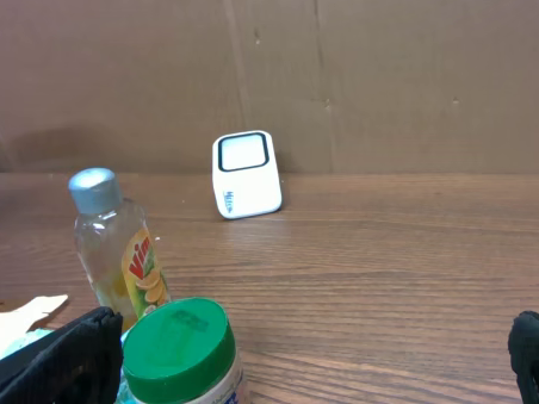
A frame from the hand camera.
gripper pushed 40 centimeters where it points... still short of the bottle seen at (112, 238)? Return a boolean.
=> false
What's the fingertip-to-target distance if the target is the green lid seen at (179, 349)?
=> 17.0 centimeters
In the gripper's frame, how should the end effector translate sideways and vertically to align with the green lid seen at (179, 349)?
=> left 8.7 centimeters and down 11.1 centimeters
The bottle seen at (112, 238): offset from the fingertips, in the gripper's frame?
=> left 16.0 centimeters, down 8.3 centimeters and forward 17.2 centimeters
